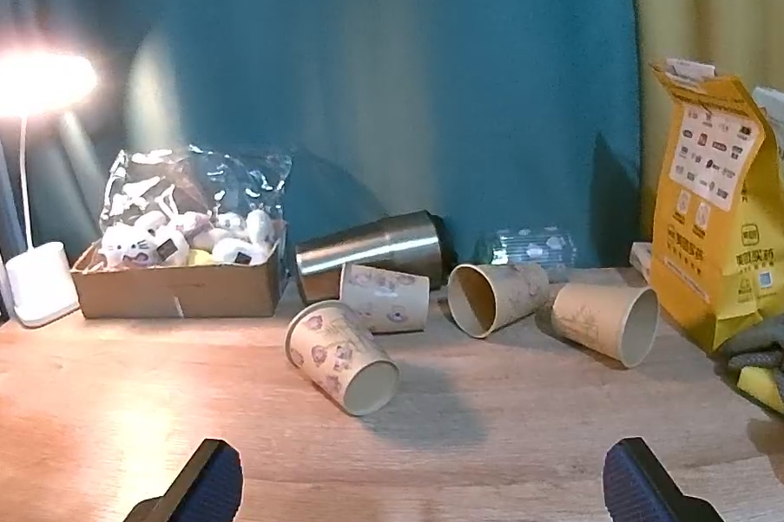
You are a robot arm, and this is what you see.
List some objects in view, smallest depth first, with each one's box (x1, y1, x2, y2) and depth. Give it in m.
- paper cup: [285, 301, 399, 416], 0.409 m
- paper cup: [551, 283, 659, 368], 0.422 m
- paper cup: [339, 264, 431, 334], 0.497 m
- paper cup: [448, 264, 550, 338], 0.519 m
- cardboard box: [72, 243, 284, 319], 0.544 m
- stainless steel tumbler: [293, 211, 449, 303], 0.562 m
- clear plastic bag: [95, 146, 291, 270], 0.570 m

